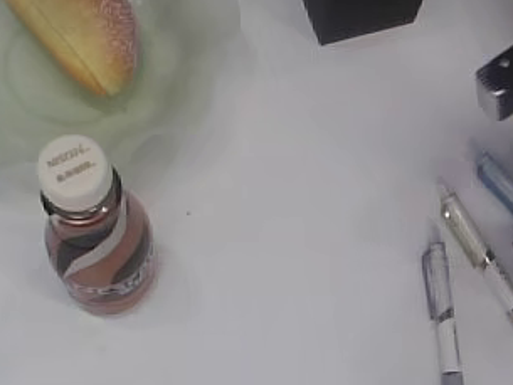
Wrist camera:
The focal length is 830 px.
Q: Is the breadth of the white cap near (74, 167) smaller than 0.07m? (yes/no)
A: yes
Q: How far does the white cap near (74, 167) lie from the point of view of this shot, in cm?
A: approx. 36.5cm
